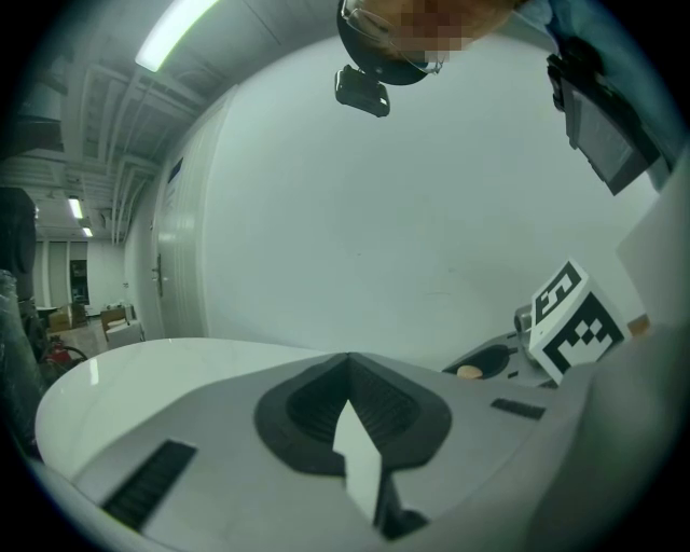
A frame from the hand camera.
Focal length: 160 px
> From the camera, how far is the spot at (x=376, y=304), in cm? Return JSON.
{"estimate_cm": 33.1}
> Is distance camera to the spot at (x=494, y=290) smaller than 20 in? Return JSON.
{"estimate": true}
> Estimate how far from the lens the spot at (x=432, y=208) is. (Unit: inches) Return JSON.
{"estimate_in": 10.5}
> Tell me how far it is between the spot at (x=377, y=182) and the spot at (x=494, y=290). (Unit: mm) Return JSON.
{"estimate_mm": 313}
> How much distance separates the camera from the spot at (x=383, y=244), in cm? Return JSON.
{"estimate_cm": 31.1}
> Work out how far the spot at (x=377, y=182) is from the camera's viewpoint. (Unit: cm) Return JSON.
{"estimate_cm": 29.9}
